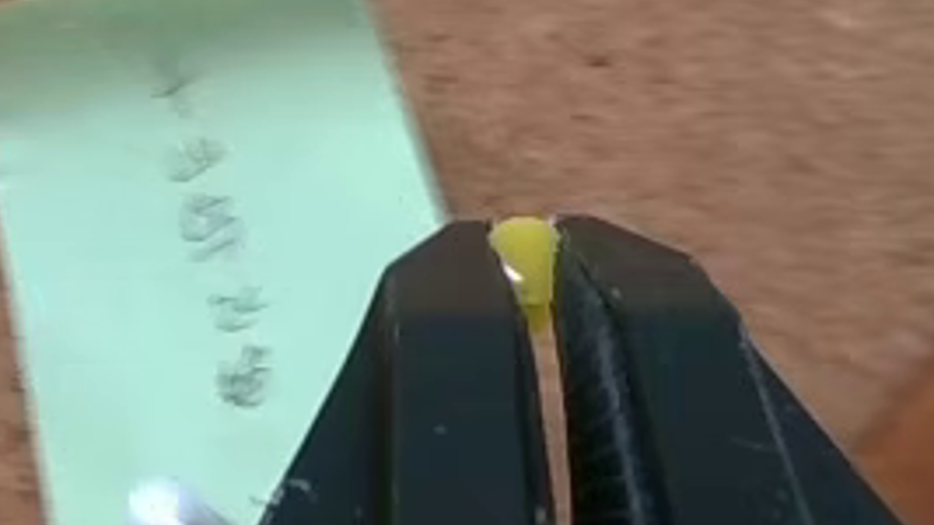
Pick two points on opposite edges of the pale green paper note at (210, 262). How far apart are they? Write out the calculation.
True size ≈ 5.2 cm
Edge pixels: (14, 313), (437, 205)
Size in pixels = √((437 − 14)² + (313 − 205)²) = 437 px
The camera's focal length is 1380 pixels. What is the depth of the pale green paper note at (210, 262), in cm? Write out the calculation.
Distance = focal length × true size ÷ size in pixels = 1380 × 5.2 ÷ 437 = 16.4 cm
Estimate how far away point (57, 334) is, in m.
0.157
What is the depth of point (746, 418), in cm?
7.2
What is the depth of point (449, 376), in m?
0.075
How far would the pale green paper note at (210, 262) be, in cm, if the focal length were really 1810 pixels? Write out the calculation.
Distance = focal length × true size ÷ size in pixels = 1810 × 5.2 ÷ 437 = 21.5 cm
